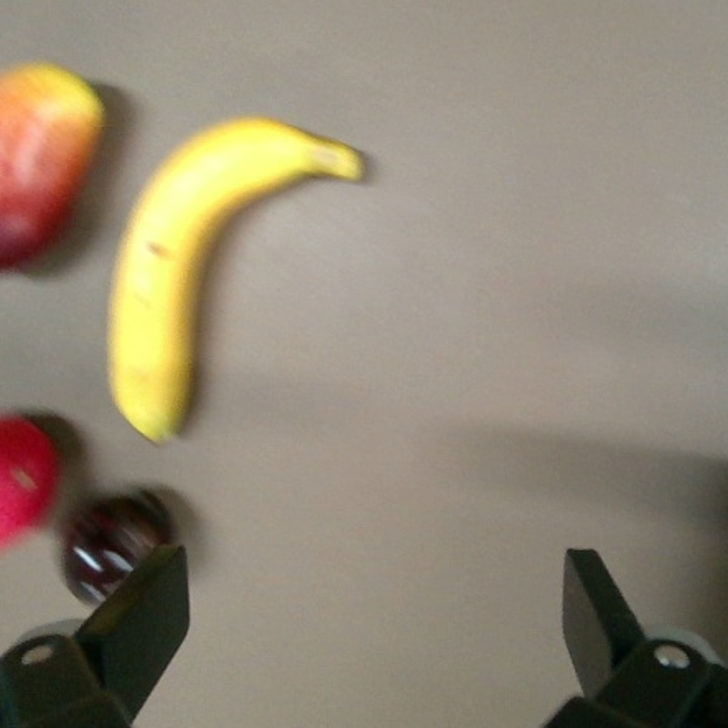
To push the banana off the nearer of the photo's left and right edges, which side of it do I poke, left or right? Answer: right
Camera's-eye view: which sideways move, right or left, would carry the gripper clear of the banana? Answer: right
